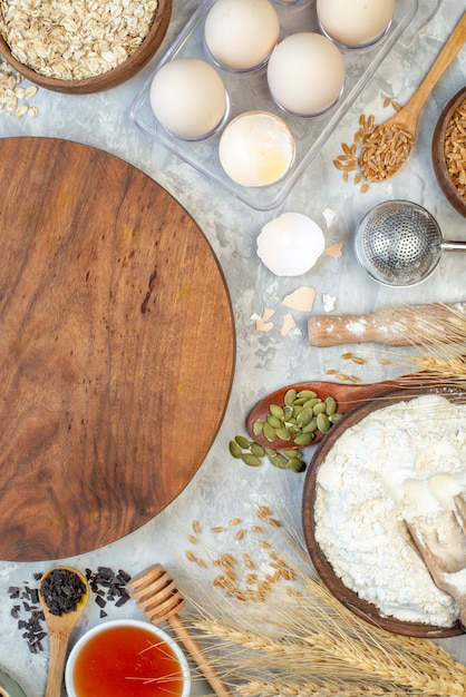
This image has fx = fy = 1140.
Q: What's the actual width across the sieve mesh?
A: 5.2cm
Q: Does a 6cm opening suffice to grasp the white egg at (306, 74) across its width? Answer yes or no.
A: Yes
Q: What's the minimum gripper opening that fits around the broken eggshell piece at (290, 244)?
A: 4.1cm
